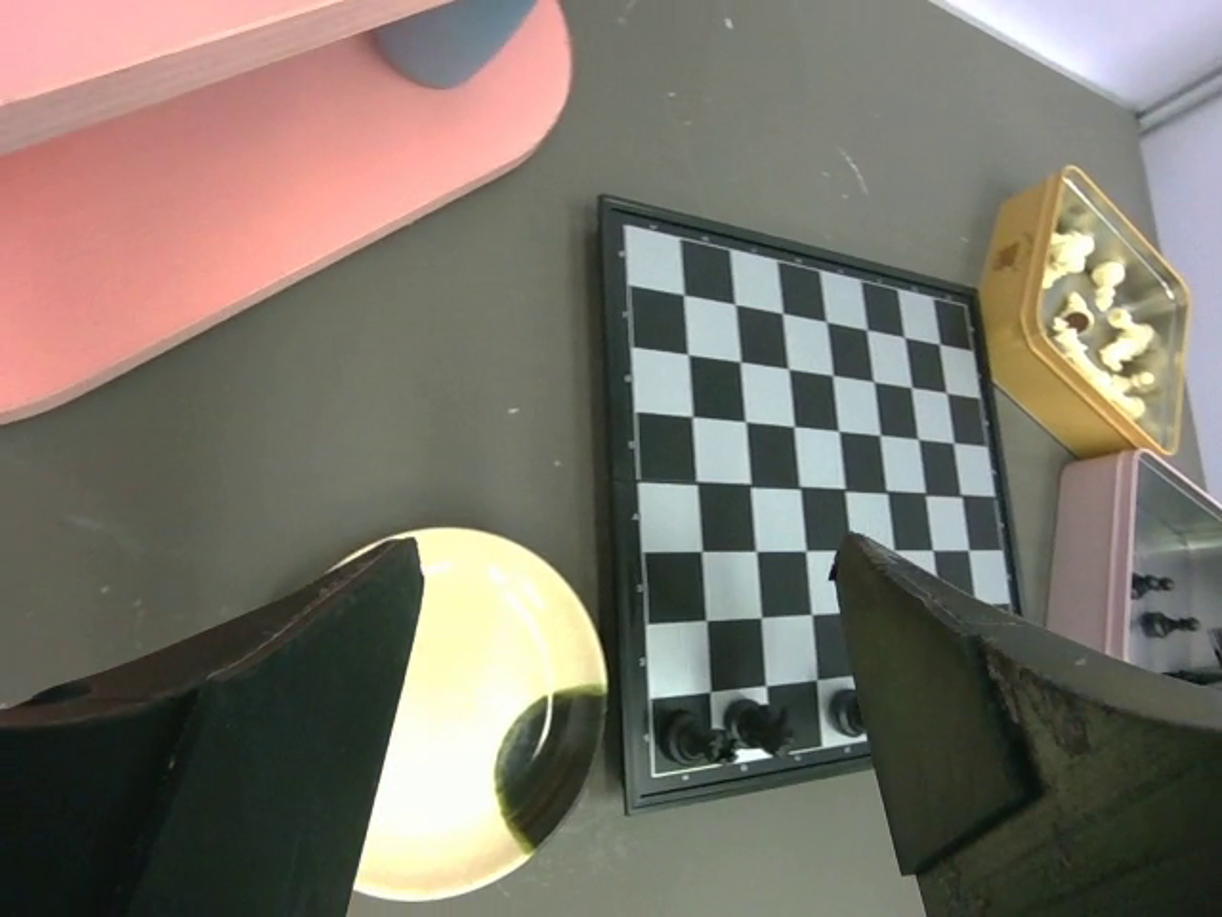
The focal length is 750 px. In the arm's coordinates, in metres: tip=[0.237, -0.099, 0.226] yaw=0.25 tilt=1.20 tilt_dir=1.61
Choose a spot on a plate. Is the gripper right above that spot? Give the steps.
Plate: at (503, 705)
Going straight down, the gripper lands at: (397, 616)
Error right in the image ≈ 0.049 m
Error up in the image ≈ -0.037 m
Image right, in the arm's axes = (cos(yaw), sin(yaw)) = (cos(0.25), sin(0.25)) = (0.969, 0.247)
Image up, in the arm's axes = (-sin(yaw), cos(yaw)) = (-0.247, 0.969)
Move = error right * image right + error up * image up = 0.049 * (0.969, 0.247) + (-0.037) * (-0.247, 0.969) = (0.057, -0.024) m
Target = tip + move = (0.237, -0.099) + (0.057, -0.024) = (0.294, -0.123) m
Length of the move = sqrt(0.057^2 + (-0.024)^2) = 0.062 m
Lined up (within 0.02 m)? 0.062 >= 0.02, so no
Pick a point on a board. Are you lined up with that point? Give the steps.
Board: at (799, 392)
Going straight down, the gripper lands at: (397, 616)
Error right in the image ≈ 0.218 m
Error up in the image ≈ 0.137 m
Image right, in the arm's axes = (cos(yaw), sin(yaw)) = (cos(0.25), sin(0.25)) = (0.969, 0.247)
Image up, in the arm's axes = (-sin(yaw), cos(yaw)) = (-0.247, 0.969)
Move = error right * image right + error up * image up = 0.218 * (0.969, 0.247) + 0.137 * (-0.247, 0.969) = (0.177, 0.187) m
Target = tip + move = (0.237, -0.099) + (0.177, 0.187) = (0.414, 0.088) m
Length of the move = sqrt(0.177^2 + 0.187^2) = 0.257 m
Lined up (within 0.02 m)? 0.257 >= 0.02, so no
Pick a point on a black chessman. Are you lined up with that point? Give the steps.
Black chessman: at (757, 726)
Going straight down, the gripper lands at: (397, 616)
Error right in the image ≈ 0.169 m
Error up in the image ≈ -0.048 m
Image right, in the arm's axes = (cos(yaw), sin(yaw)) = (cos(0.25), sin(0.25)) = (0.969, 0.247)
Image up, in the arm's axes = (-sin(yaw), cos(yaw)) = (-0.247, 0.969)
Move = error right * image right + error up * image up = 0.169 * (0.969, 0.247) + (-0.048) * (-0.247, 0.969) = (0.176, -0.005) m
Target = tip + move = (0.237, -0.099) + (0.176, -0.005) = (0.413, -0.104) m
Length of the move = sqrt(0.176^2 + (-0.005)^2) = 0.176 m
Lined up (within 0.02 m)? 0.176 >= 0.02, so no
